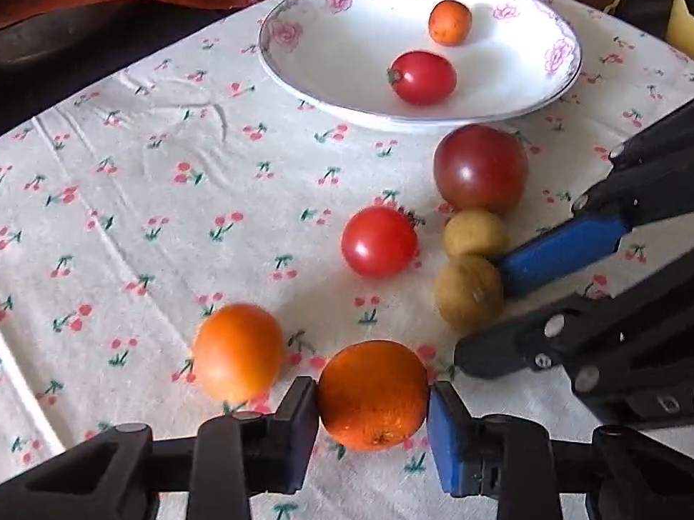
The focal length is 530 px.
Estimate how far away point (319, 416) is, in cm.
15.0
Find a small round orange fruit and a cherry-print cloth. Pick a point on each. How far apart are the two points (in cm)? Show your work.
Small round orange fruit: at (375, 386), depth ≈ 14.4 cm
Cherry-print cloth: at (26, 308), depth ≈ 19.3 cm
Gap in the image plane ≈ 15.0 cm
Depth gap = 19.3 − 14.4 = 4.9 cm
Total distance = √(gap in the image plane² + depth gap²) = √(15.0² + 4.9²) = 15.8 cm
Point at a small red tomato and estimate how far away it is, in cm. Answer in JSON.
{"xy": [423, 80], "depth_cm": 25.4}
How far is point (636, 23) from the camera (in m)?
0.688
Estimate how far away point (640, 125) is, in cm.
27.3
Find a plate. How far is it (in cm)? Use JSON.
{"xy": [331, 41], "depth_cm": 30.2}
